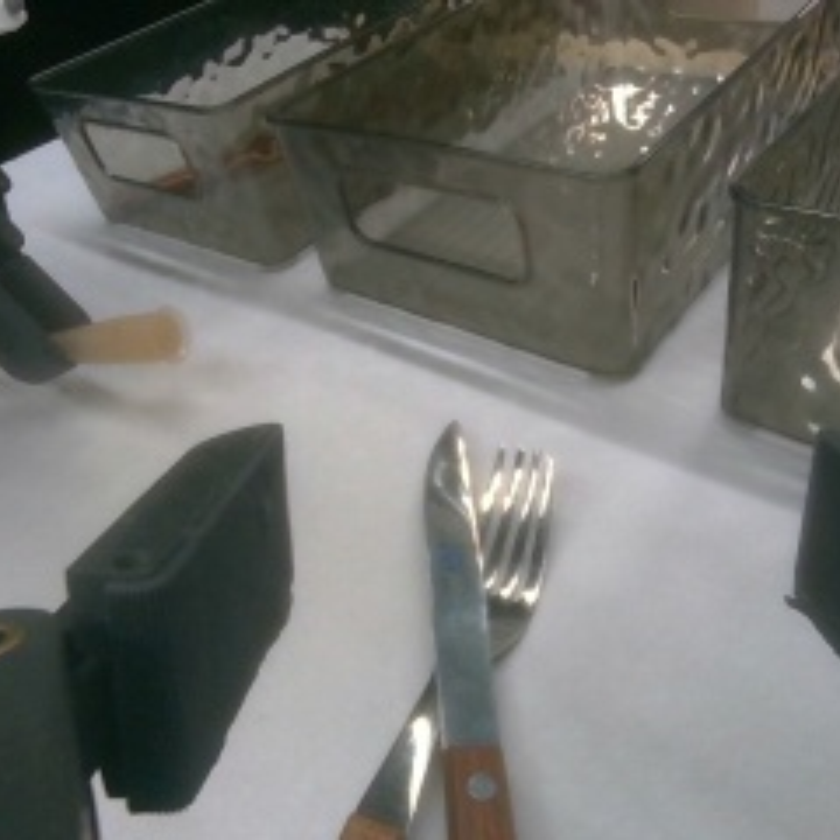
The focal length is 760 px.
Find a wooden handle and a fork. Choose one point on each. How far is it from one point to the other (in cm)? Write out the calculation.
Wooden handle: at (477, 803), depth ≈ 15.9 cm
Fork: at (519, 488), depth ≈ 23.0 cm
Difference across the image ≈ 6.1 cm
Depth difference = 23.0 − 15.9 = 7.1 cm
Total distance = √(difference across the image² + depth difference²) = √(6.1² + 7.1²) = 9.4 cm
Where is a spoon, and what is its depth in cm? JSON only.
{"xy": [134, 341], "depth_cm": 27.9}
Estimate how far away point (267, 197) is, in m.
0.330
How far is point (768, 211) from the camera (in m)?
0.187
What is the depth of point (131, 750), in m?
0.066
